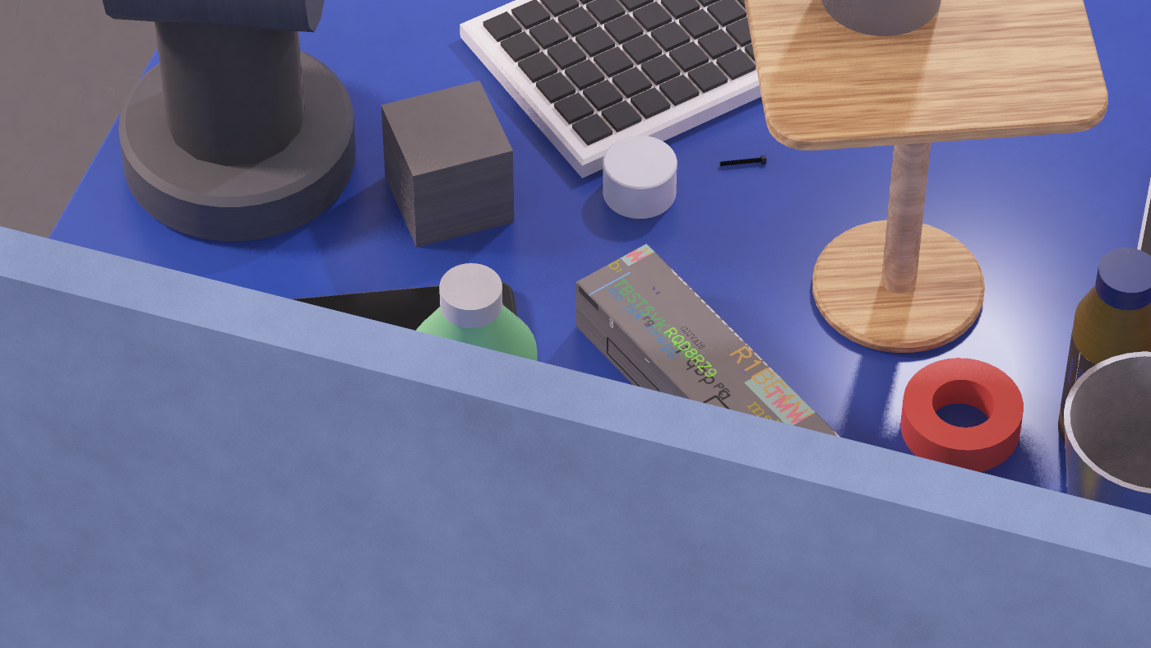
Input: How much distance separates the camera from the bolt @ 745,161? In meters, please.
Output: It's about 2.03 meters away.
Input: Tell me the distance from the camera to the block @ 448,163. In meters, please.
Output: It's roughly 1.96 meters from the lens.
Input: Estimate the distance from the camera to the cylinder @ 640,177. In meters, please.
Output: Approximately 1.99 meters.
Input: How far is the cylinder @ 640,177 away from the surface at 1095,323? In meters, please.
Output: Roughly 0.29 meters.
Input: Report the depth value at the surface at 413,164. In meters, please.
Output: About 1.96 meters from the camera.
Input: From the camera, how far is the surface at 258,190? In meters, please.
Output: Maybe 1.97 meters.
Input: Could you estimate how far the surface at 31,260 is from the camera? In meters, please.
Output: It's 1.20 meters away.
